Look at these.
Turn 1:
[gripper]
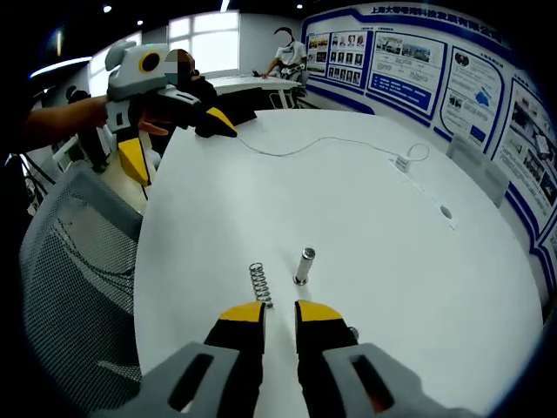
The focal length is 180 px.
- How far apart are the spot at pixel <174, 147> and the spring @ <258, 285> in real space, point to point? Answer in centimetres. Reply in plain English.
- The distance of the spot at pixel <174, 147> from the spring @ <258, 285> is about 45.5 cm.
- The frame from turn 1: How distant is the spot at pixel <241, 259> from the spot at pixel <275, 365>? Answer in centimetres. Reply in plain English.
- The vector from the spot at pixel <275, 365> to the spot at pixel <241, 259> has a length of 12.9 cm.
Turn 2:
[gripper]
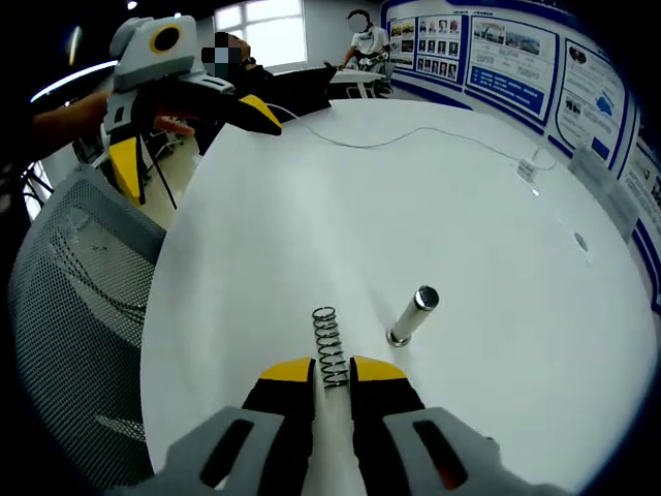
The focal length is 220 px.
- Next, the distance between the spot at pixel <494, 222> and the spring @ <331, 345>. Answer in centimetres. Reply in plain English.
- As the crow flies, the spot at pixel <494, 222> to the spring @ <331, 345> is 22.1 cm.
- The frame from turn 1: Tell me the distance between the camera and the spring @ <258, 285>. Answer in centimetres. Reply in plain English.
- The depth of the spring @ <258, 285> is 18.8 cm.
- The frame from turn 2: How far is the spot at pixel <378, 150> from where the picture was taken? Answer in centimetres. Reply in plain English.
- The spot at pixel <378, 150> lies at roughly 30.2 cm from the camera.
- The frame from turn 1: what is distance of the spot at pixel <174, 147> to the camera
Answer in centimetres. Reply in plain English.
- The range from the camera to the spot at pixel <174, 147> is 42.9 cm.
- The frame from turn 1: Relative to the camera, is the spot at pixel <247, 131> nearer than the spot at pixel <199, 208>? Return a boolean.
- false
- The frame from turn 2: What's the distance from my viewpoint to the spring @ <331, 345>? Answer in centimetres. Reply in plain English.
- The depth of the spring @ <331, 345> is 12.9 cm.
